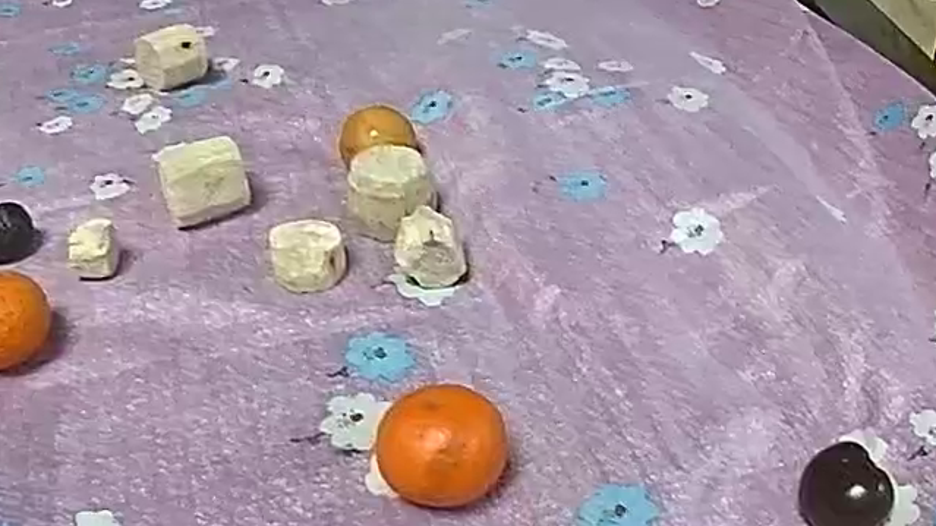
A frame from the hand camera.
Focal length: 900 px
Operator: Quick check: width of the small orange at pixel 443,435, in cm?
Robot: Around 3.4 centimetres, I'd say.
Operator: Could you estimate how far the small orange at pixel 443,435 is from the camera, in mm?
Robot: The depth is 225 millimetres.
